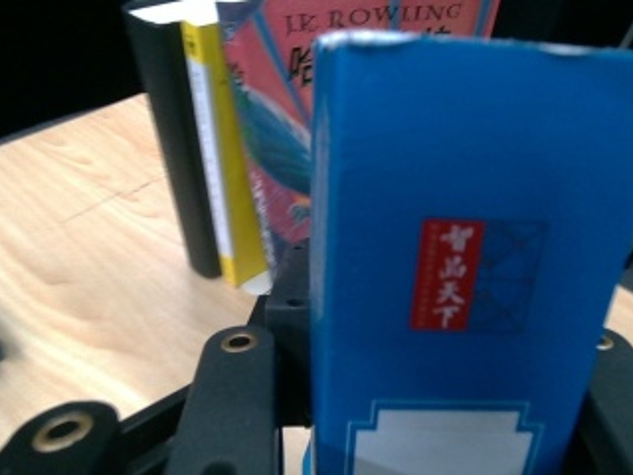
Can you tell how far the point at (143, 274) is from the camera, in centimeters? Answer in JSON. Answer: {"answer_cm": 38.5}
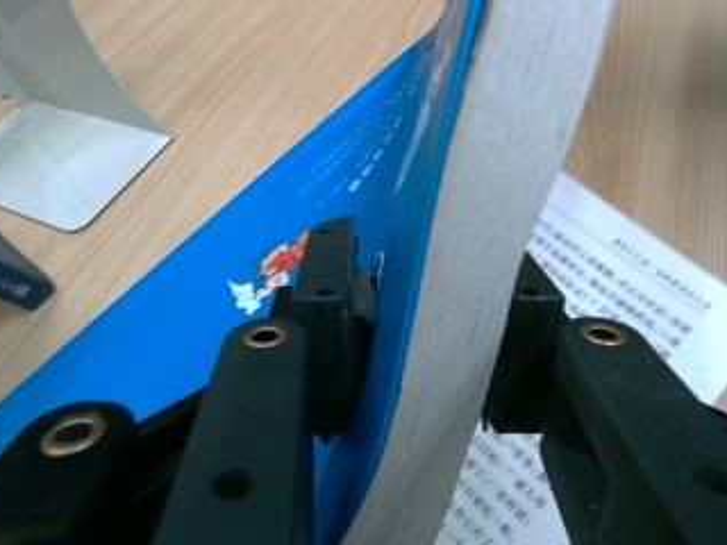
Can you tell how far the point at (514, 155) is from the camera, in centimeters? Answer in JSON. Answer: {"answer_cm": 7.0}
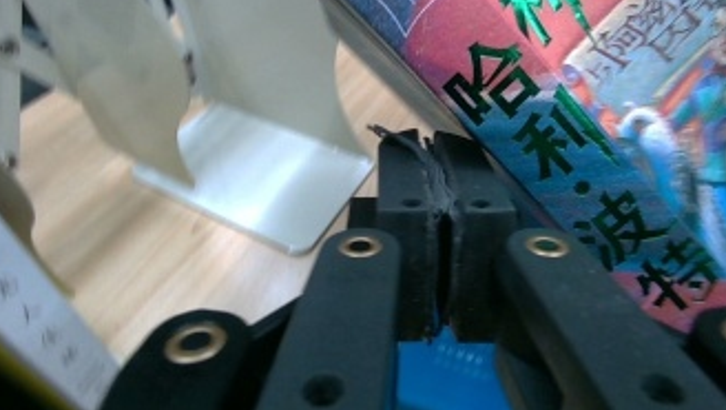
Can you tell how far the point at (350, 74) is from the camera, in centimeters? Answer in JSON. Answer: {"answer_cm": 38.2}
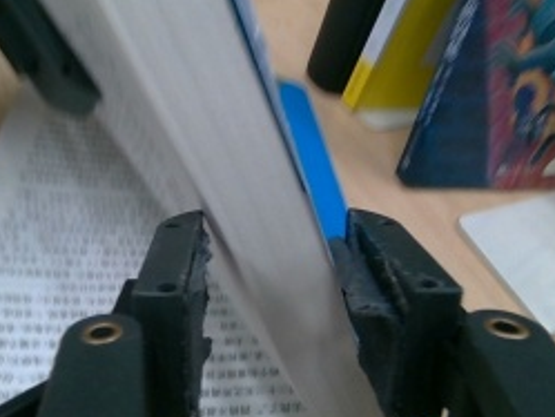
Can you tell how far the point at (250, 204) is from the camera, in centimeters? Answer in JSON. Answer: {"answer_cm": 10.7}
